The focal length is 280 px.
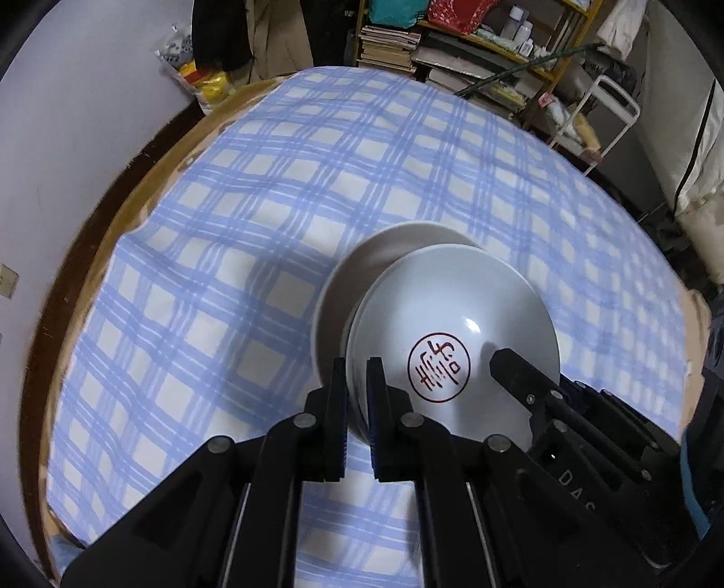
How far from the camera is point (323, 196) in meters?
0.23

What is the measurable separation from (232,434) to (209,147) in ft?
1.01

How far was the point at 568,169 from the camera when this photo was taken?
0.32 meters

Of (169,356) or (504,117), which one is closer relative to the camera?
(169,356)

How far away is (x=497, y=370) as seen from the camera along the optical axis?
5.39 inches

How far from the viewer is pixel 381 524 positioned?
0.16 metres

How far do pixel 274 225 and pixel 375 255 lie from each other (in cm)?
10.7

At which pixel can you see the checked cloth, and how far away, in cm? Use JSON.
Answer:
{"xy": [204, 272], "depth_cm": 20.2}

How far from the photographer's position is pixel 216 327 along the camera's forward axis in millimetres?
189

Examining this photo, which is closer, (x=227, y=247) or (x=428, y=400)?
(x=428, y=400)

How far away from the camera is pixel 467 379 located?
154 millimetres

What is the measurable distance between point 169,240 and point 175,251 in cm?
1.9

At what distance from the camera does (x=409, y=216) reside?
0.767ft

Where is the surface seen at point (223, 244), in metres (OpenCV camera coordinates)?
(-0.113, -0.042, 0.213)

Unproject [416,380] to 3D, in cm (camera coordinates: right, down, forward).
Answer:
(3.3, 4.8, 15.0)

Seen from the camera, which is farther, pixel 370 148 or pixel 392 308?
pixel 370 148

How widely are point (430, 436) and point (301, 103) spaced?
38.4cm

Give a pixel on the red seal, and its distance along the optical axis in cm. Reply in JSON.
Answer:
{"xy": [450, 340], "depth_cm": 15.7}

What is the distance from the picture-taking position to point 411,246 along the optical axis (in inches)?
6.39
